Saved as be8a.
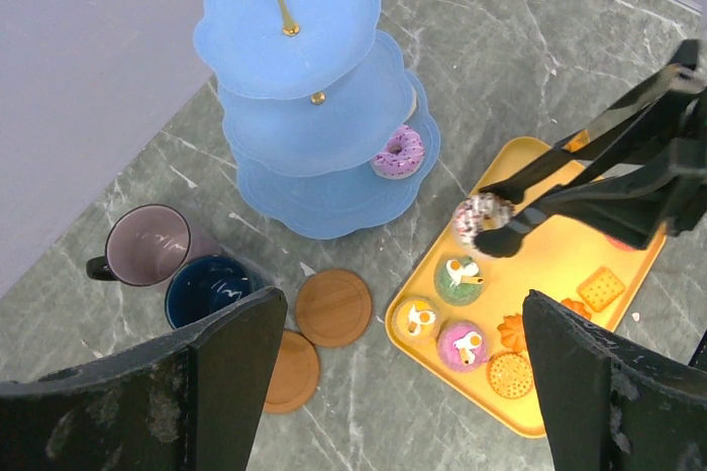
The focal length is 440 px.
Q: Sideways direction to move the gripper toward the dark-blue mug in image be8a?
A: left
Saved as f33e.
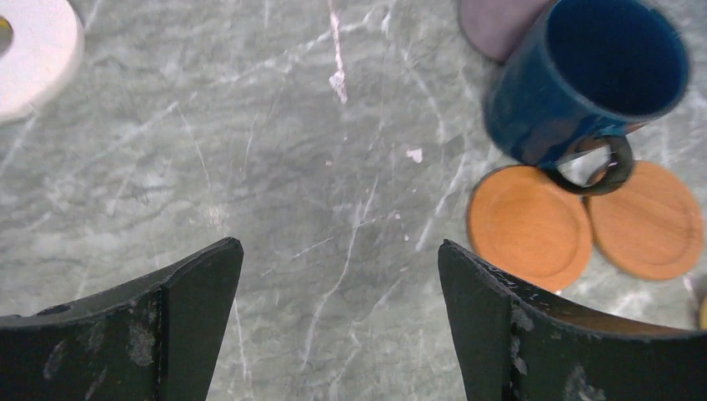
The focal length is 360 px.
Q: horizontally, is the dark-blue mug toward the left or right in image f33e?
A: right
